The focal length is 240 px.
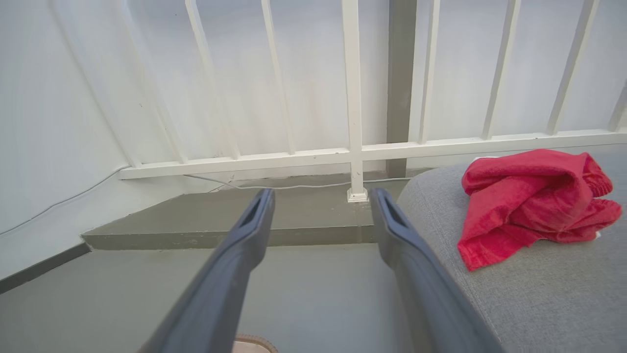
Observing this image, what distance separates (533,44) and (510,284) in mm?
961

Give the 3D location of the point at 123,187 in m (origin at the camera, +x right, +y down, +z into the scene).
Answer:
(-0.725, 0.041, 0.902)

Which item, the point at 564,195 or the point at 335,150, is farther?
the point at 335,150

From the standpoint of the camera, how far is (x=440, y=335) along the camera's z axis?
0.054 m

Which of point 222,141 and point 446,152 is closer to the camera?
point 446,152

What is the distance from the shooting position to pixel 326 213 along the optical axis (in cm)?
80.2

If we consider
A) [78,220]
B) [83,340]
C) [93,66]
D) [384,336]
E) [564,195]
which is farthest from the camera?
[78,220]

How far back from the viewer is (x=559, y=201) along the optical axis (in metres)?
0.225

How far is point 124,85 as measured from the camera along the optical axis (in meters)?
0.805

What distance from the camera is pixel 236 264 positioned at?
7.3 cm

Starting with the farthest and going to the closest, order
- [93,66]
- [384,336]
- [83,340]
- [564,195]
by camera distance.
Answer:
[93,66] → [83,340] → [384,336] → [564,195]

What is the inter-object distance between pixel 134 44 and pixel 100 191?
0.551 metres

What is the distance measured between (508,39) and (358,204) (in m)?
0.612

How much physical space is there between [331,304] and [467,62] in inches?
36.13

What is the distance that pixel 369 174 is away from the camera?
1.025 meters

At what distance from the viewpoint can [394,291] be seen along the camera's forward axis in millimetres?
601

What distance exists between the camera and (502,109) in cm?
89.6

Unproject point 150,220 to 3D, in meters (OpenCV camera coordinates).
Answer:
(-0.613, 0.169, 0.895)

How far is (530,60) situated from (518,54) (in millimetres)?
56

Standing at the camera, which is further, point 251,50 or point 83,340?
point 251,50

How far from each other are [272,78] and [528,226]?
34.69 inches

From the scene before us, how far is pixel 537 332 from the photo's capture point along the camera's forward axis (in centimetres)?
20.2

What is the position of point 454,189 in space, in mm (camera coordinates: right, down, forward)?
(235, 22, 391)
